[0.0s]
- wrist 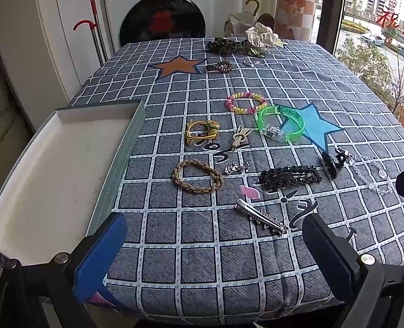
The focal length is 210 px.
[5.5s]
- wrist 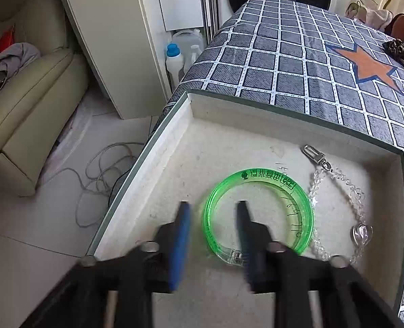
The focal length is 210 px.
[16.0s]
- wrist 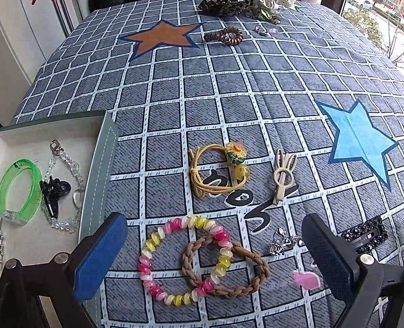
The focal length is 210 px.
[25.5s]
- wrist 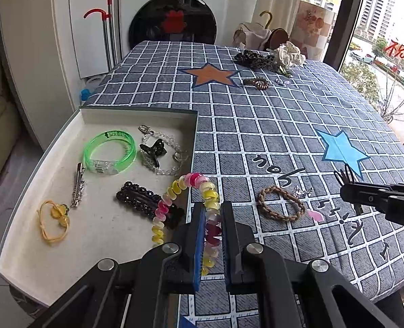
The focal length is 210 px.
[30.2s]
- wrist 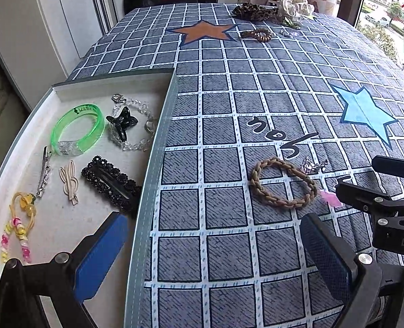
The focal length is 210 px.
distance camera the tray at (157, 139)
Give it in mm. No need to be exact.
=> 179
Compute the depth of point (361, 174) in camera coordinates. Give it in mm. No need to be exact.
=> 178
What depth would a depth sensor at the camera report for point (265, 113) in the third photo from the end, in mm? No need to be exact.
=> 210
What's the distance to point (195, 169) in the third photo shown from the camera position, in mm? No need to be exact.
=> 177
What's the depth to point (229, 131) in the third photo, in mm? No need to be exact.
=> 201
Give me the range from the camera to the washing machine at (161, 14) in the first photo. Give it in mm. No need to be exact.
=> 900
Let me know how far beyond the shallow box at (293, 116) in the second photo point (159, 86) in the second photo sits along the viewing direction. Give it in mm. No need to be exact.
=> 672
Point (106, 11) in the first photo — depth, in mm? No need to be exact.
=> 798
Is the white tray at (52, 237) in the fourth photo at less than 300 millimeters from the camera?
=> yep
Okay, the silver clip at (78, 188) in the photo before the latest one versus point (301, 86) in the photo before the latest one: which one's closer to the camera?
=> silver clip at (78, 188) in the photo before the latest one
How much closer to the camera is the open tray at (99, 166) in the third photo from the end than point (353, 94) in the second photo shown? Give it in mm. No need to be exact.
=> 43
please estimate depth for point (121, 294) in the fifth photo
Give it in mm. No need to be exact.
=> 135
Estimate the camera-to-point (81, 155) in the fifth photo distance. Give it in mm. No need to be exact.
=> 208
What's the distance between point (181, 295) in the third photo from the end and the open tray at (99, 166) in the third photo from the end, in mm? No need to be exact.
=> 119
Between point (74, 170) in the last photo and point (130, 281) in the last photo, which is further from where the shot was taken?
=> point (74, 170) in the last photo
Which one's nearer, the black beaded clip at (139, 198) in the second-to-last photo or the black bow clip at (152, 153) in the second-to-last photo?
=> black beaded clip
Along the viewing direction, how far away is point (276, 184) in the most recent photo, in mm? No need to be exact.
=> 182
